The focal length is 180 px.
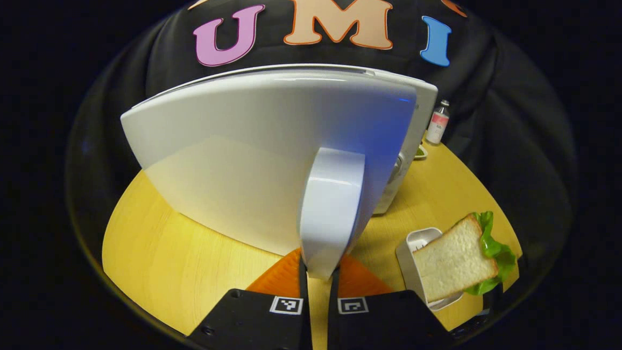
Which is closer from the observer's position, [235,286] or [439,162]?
[235,286]

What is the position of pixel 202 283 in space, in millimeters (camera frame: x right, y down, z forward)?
(-173, 185, 172)

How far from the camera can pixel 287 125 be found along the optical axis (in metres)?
0.077

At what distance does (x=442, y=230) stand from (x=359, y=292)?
0.915ft

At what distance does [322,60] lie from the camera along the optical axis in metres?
0.438

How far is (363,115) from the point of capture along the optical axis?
6.5 centimetres

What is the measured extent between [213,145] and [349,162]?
85mm

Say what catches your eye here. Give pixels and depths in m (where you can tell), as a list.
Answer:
- wooden counter (160, 252)
- small white tray (416, 241): 0.228 m

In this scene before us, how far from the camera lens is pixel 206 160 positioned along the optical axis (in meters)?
0.111

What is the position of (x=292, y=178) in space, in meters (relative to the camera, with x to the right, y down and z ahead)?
(-0.011, 0.002, 0.098)

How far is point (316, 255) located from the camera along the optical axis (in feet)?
0.265

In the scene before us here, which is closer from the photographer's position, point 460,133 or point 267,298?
point 267,298

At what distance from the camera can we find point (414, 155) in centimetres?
17.8

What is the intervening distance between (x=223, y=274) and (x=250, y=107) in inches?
10.24

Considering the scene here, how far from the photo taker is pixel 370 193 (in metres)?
0.093

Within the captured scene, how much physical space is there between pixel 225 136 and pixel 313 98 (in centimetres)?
5.8

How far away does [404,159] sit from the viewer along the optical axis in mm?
181

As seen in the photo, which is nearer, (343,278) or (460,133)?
(343,278)
